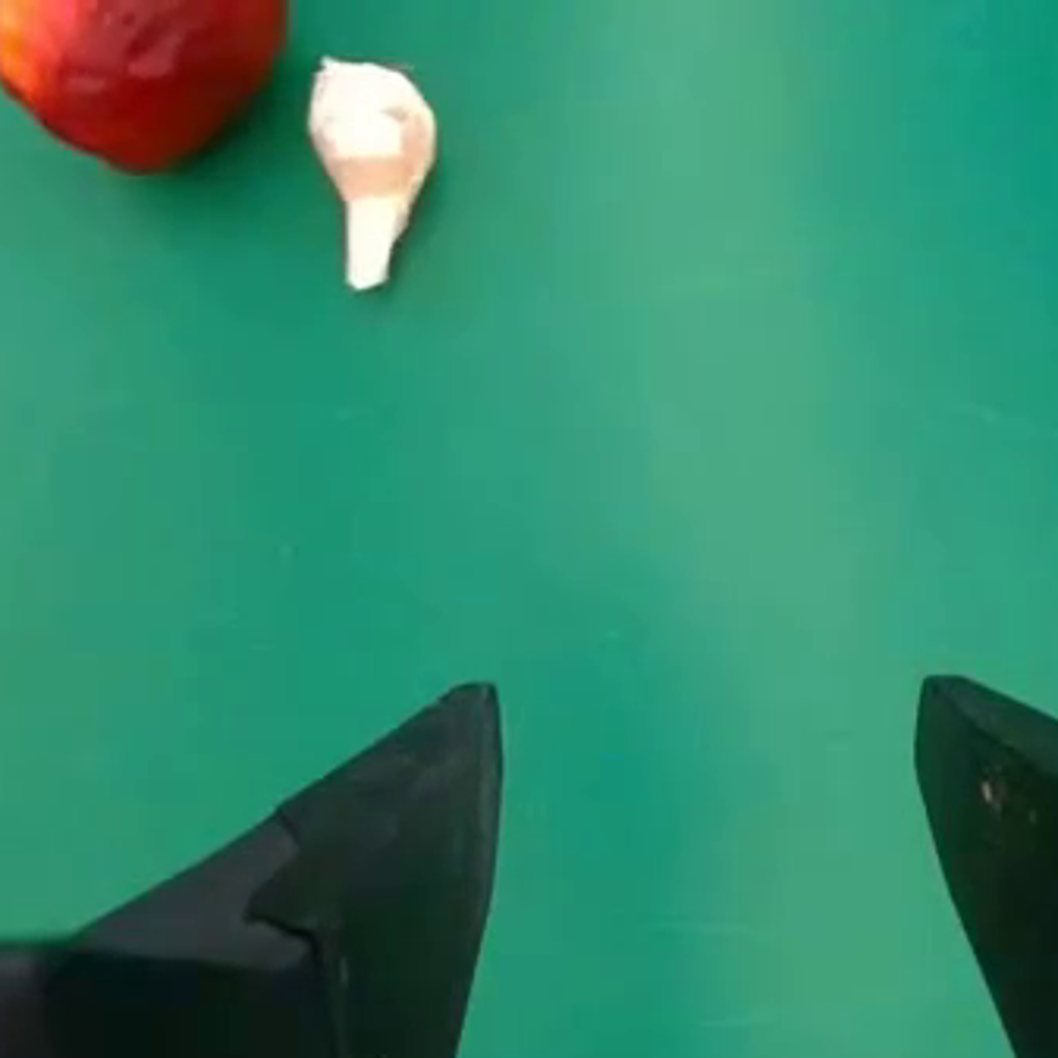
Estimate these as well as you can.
**To get to the garlic bulb in this view, which way must the apple slide, left or right?**
Right

**Is the measured width of the garlic bulb below 70 mm?**
Yep

